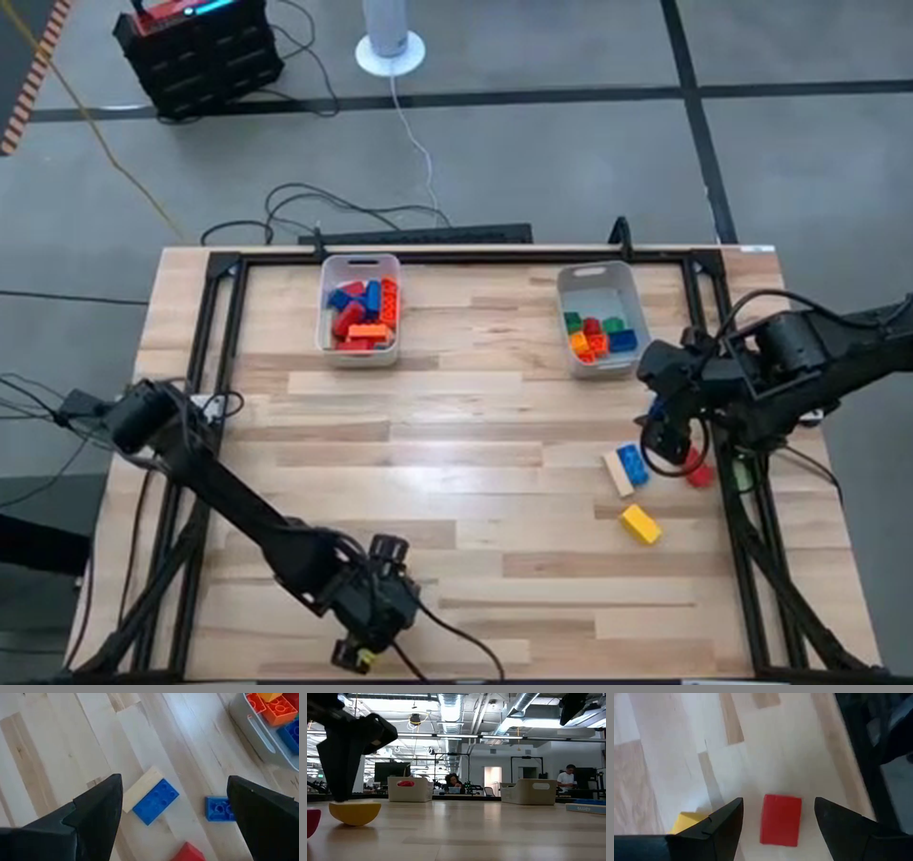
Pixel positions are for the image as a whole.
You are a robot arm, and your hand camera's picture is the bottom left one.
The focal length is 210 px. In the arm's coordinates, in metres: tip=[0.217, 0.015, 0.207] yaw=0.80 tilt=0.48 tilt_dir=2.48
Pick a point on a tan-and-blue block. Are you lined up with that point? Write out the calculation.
Tan-and-blue block: at (150, 799)
Spot straight below the gripper: (172, 777)
Error right in the image ≈ -0.032 m
Error up in the image ≈ -0.032 m
Image right, in the arm's axes = (cos(yaw), sin(yaw)) = (cos(0.80), sin(0.80)) = (0.697, 0.717)
Image up, in the arm's axes = (-sin(yaw), cos(yaw)) = (-0.717, 0.697)
Move = error right × image right + error up × image up = -0.032 × (0.697, 0.717) + (-0.032) × (-0.717, 0.697) = (0.001, -0.045) m
Goal = tip + move = (0.217, 0.015) + (0.001, -0.045) = (0.218, -0.030) m
Distance to move = √(0.001² + (-0.045)²) = 0.045 m
Lined up (within 0.02 m)? 0.045 ≥ 0.02, so no
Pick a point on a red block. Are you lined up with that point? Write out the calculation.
Red block: at (188, 853)
Spot straight below the gripper: (172, 777)
Error right in the image ≈ 0.020 m
Error up in the image ≈ -0.103 m
Image right, in the arm's axes = (cos(yaw), sin(yaw)) = (cos(0.80), sin(0.80)) = (0.697, 0.717)
Image up, in the arm's axes = (-sin(yaw), cos(yaw)) = (-0.717, 0.697)
Move = error right × image right + error up × image up = 0.020 × (0.697, 0.717) + (-0.103) × (-0.717, 0.697) = (0.088, -0.057) m
Goal = tip + move = (0.217, 0.015) + (0.088, -0.057) = (0.305, -0.042) m
Distance to move = √(0.088² + (-0.057)²) = 0.105 m
Lined up (within 0.02 m)? 0.105 ≥ 0.02, so no
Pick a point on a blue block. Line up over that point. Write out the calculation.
Blue block: at (219, 808)
Spot straight below the gripper: (172, 777)
Error right in the image ≈ 0.067 m
Error up in the image ≈ -0.044 m
Image right, in the arm's axes = (cos(yaw), sin(yaw)) = (cos(0.80), sin(0.80)) = (0.697, 0.717)
Image up, in the arm's axes = (-sin(yaw), cos(yaw)) = (-0.717, 0.697)
Move = error right × image right + error up × image up = 0.067 × (0.697, 0.717) + (-0.044) × (-0.717, 0.697) = (0.078, 0.017) m
Goal = tip + move = (0.217, 0.015) + (0.078, 0.017) = (0.295, 0.032) m
Distance to move = √(0.078² + 0.017²) = 0.080 m
Lined up before moving (within 0.02 m)? 0.080 ≥ 0.02, so no
